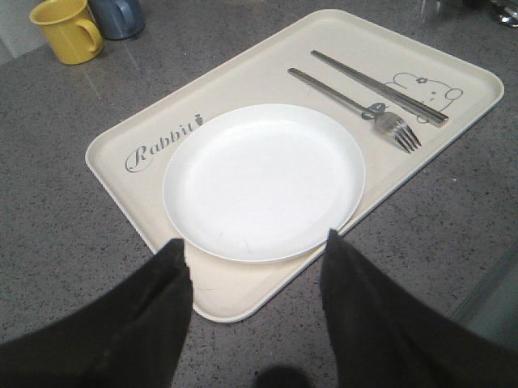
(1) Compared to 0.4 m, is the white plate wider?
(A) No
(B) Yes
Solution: A
